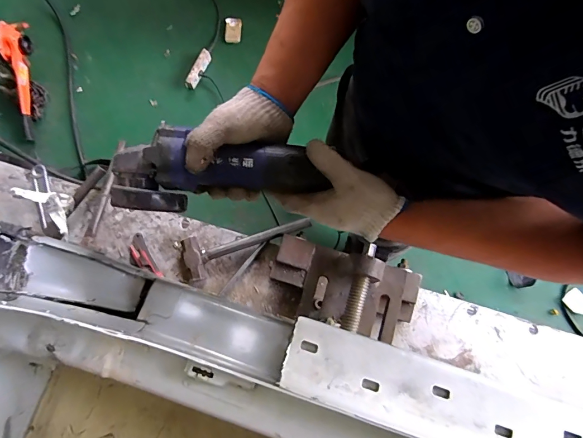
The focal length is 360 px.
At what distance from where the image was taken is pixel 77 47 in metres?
1.599

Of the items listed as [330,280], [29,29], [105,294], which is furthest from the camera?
[29,29]

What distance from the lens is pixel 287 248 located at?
0.844 metres

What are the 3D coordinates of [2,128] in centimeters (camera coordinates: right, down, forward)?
(-123.5, -38.5, 154.1)

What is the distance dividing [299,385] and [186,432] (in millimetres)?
209

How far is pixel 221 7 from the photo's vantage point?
5.622 ft

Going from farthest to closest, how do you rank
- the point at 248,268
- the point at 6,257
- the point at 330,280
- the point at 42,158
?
1. the point at 42,158
2. the point at 248,268
3. the point at 330,280
4. the point at 6,257

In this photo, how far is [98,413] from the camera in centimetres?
48.6

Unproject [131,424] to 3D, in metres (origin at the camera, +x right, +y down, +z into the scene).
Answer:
(-0.218, 0.281, 0.492)

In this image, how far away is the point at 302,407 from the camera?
1.307ft

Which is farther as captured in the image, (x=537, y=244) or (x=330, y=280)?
(x=330, y=280)

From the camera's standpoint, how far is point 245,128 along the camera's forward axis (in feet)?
1.334

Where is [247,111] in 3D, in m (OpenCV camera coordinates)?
(-0.050, -0.121, 0.406)

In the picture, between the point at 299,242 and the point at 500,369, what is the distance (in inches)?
21.90

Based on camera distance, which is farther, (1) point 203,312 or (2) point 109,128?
(2) point 109,128

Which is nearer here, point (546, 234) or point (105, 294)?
point (546, 234)

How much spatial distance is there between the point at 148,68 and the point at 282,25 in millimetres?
1445

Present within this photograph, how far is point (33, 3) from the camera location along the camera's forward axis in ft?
5.200

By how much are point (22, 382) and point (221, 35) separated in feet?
4.948

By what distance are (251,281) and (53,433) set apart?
1.554 ft

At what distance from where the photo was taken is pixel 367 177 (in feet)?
1.354

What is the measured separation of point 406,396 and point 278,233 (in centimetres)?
52.1

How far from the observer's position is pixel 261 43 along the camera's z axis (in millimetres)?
1638
